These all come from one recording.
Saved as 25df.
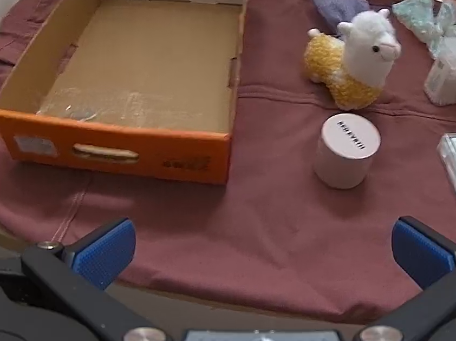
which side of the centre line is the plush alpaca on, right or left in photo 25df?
right
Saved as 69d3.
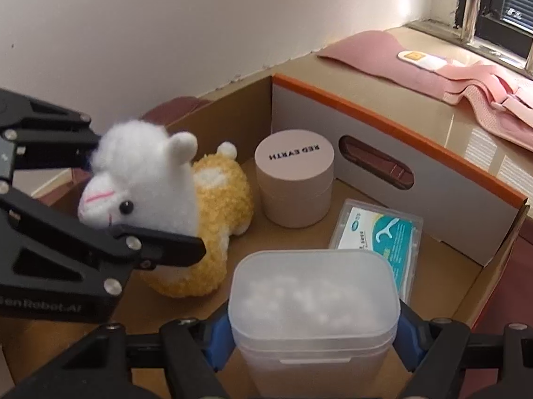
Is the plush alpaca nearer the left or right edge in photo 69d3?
left
